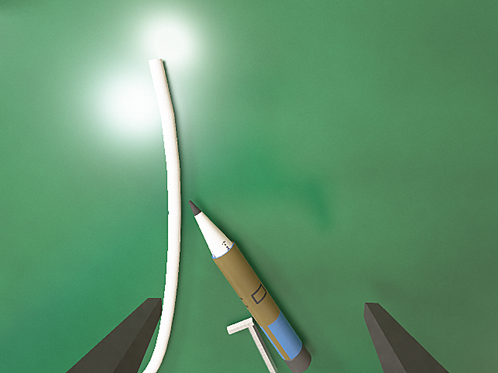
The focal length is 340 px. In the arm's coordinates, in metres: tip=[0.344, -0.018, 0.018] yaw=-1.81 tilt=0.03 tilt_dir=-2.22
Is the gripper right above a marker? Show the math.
Marker: pixel (253, 295)
Where the gripper would land: (261, 257)
Error right in the image ≈ -0.005 m
Error up in the image ≈ -0.015 m
Image right, in the arm's axes = (cos(yaw), sin(yaw)) = (cos(-1.81), sin(-1.81)) = (-0.237, -0.972)
Image up, in the arm's axes = (-sin(yaw), cos(yaw)) = (0.972, -0.237)
Move = error right × image right + error up × image up = -0.005 × (-0.237, -0.972) + (-0.015) × (0.972, -0.237) = (-0.013, 0.008) m
New position = tip + move = (0.344, -0.018) + (-0.013, 0.008) = (0.331, -0.010) m
Distance to move = √((-0.013)² + 0.008²) = 0.015 m
Lined up (within 0.02 m)? 0.015 < 0.02, so yes
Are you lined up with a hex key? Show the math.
Hex key: pixel (256, 339)
Where the gripper would land: (261, 257)
Error right in the image ≈ -0.002 m
Error up in the image ≈ -0.051 m
Image right, in the arm's axes = (cos(yaw), sin(yaw)) = (cos(-1.81), sin(-1.81)) = (-0.237, -0.972)
Image up, in the arm's axes = (-sin(yaw), cos(yaw)) = (0.972, -0.237)
Move = error right × image right + error up × image up = -0.002 × (-0.237, -0.972) + (-0.051) × (0.972, -0.237) = (-0.049, 0.014) m
New position = tip + move = (0.344, -0.018) + (-0.049, 0.014) = (0.295, -0.004) m
Distance to move = √((-0.049)² + 0.014²) = 0.051 m
Lined up (within 0.02 m)? 0.051 ≥ 0.02, so no
